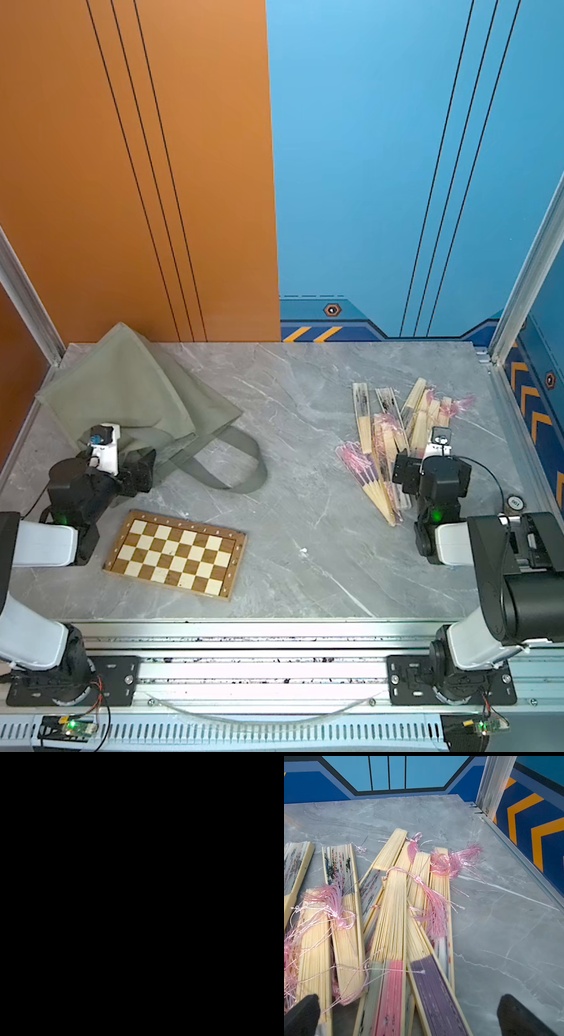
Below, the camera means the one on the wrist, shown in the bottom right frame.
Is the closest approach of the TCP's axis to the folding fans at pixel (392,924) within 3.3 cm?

Yep

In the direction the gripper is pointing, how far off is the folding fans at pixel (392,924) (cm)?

8.0 cm forward.

